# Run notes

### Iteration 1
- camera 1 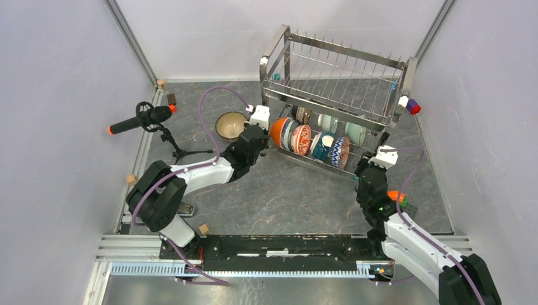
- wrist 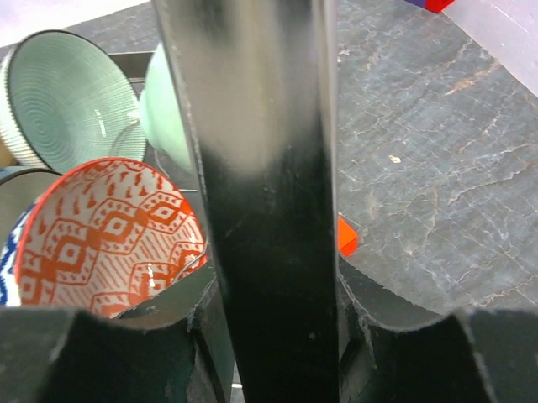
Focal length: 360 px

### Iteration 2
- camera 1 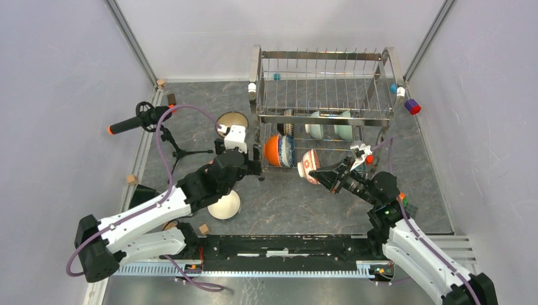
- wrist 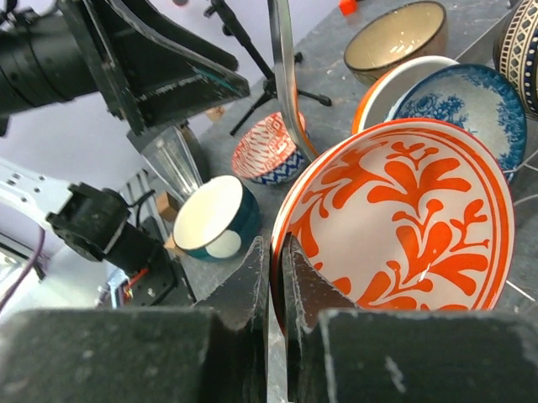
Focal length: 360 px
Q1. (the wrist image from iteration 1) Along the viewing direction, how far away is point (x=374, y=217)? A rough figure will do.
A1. 28 centimetres

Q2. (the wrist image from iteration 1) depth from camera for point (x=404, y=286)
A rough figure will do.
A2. 25 centimetres

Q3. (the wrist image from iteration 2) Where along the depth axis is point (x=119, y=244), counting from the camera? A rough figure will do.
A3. 51 centimetres

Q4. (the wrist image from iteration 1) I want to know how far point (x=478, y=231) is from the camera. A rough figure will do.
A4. 26 centimetres

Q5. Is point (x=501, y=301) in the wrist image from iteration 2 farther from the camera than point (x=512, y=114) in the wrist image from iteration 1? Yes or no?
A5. no

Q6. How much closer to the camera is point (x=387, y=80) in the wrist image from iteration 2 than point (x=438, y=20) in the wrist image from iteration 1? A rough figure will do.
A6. 14 centimetres

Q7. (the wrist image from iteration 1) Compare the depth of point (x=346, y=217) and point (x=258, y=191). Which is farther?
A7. point (x=346, y=217)

